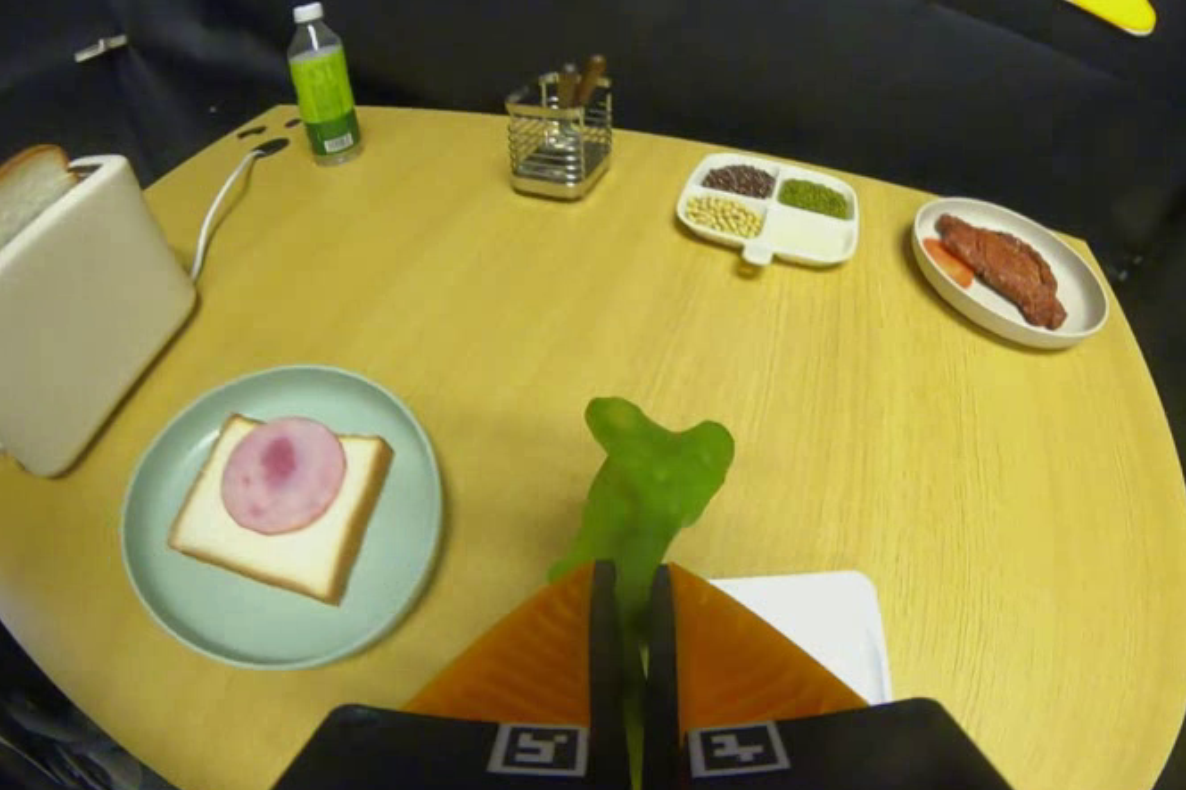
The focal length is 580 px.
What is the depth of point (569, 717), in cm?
7.5
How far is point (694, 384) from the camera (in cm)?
37.0
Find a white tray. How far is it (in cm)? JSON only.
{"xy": [803, 236], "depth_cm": 48.1}
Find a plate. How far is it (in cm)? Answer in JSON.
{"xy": [239, 619], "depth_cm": 21.0}
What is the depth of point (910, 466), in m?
0.323
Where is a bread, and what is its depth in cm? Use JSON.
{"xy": [304, 560], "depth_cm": 23.3}
